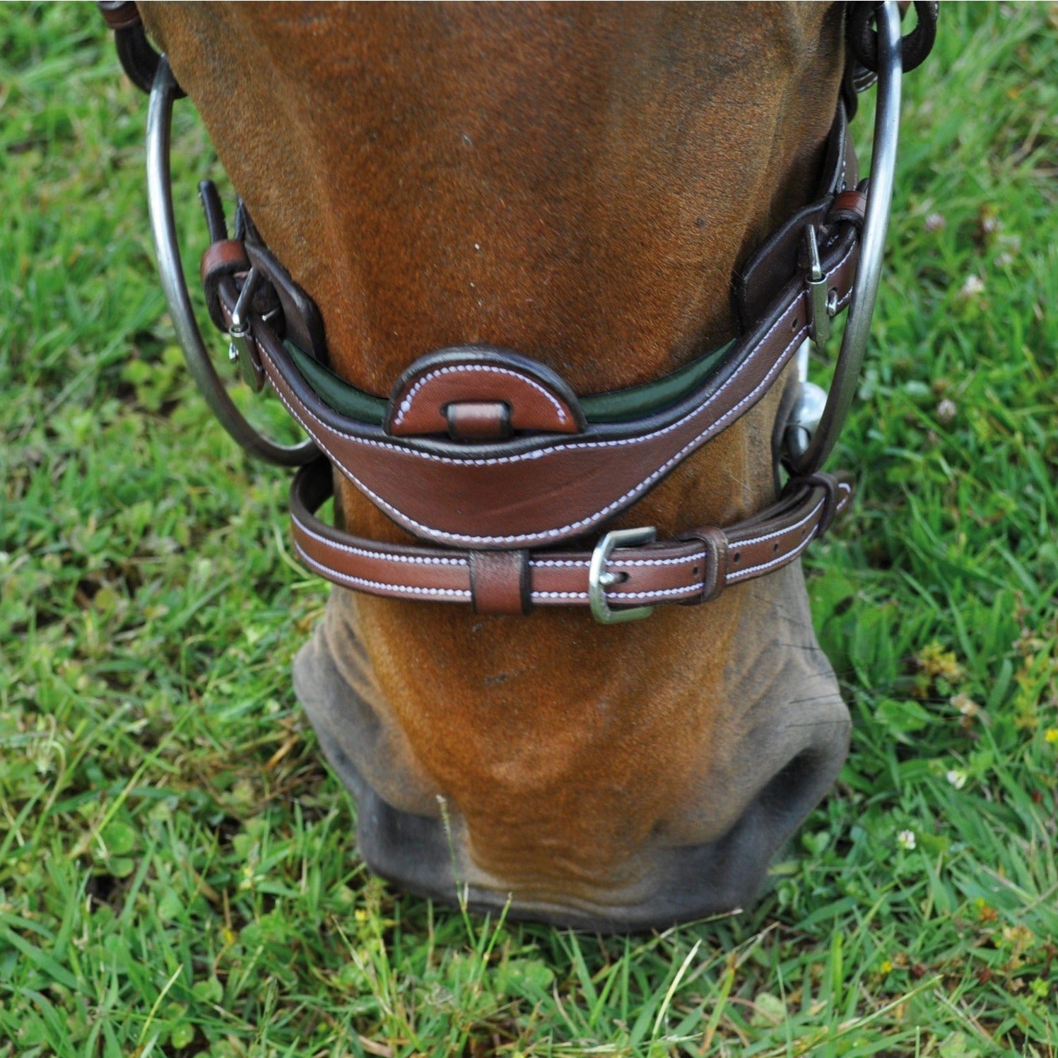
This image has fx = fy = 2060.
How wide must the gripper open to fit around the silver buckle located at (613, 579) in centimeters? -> 1.9 cm
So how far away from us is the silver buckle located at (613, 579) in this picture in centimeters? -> 51.4 cm
